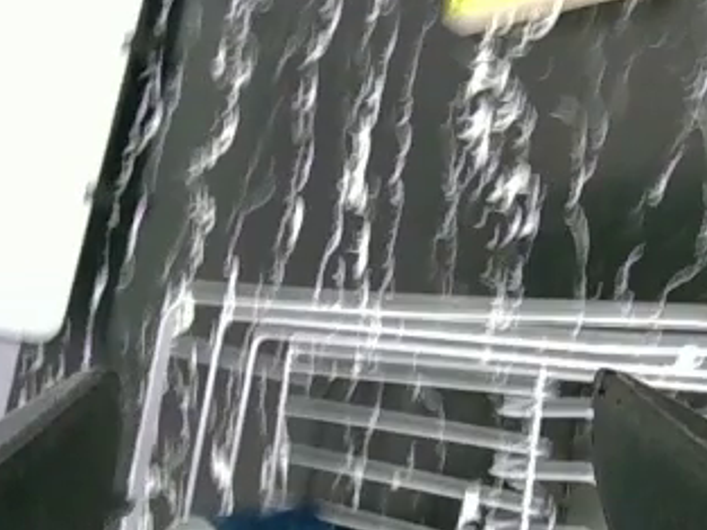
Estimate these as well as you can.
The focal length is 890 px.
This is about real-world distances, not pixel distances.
How far from pixel <240, 357> is pixel <303, 107>?
Answer: 19.7cm
Can you tell how far pixel <46, 477> is from the camera?
Answer: 11.4cm
Camera-to-pixel <240, 357> range?
Answer: 65.7cm
Between pixel <109, 262> and pixel <446, 190>, how far is it?
Answer: 36.0cm
Compared with pixel <446, 190>, is pixel <303, 107> closer to the camera? Reply YES or NO.
Answer: NO
